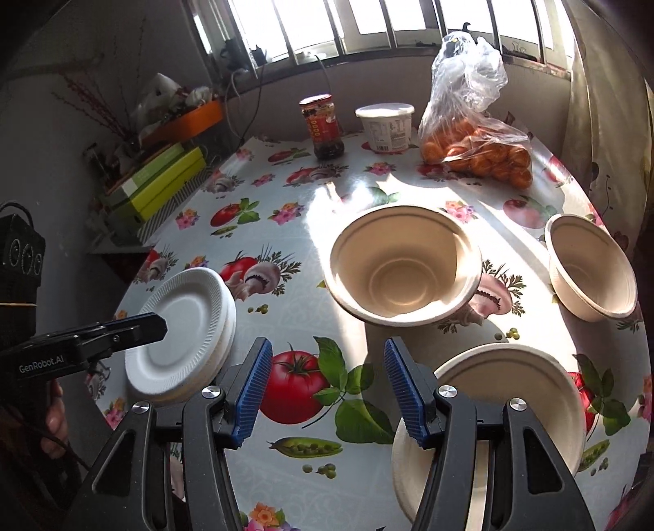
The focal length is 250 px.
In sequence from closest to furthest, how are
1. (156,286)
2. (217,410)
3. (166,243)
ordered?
1. (217,410)
2. (156,286)
3. (166,243)

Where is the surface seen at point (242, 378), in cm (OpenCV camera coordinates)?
(-3.1, 3.8, 8.5)

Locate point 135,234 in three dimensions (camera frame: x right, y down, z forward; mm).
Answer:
(-460, -103, 471)

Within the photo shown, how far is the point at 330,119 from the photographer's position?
0.425 meters

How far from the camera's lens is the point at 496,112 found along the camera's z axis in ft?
1.381

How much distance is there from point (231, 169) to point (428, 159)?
0.458 metres

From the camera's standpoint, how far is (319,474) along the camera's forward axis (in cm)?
14.2

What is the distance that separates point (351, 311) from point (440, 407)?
0.359 feet

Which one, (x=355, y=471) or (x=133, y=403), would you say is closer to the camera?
(x=355, y=471)

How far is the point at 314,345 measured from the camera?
8.60 inches

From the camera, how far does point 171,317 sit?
0.926 feet

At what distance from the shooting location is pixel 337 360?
20.4cm

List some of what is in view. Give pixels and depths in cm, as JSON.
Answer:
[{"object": "table", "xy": [294, 261], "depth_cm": 29.7}]

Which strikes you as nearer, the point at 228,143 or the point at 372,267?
the point at 372,267

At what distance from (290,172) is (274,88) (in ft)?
1.168

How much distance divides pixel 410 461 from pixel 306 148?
2.105ft

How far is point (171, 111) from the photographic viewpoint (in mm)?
555

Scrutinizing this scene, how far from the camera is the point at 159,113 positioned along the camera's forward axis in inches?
21.73
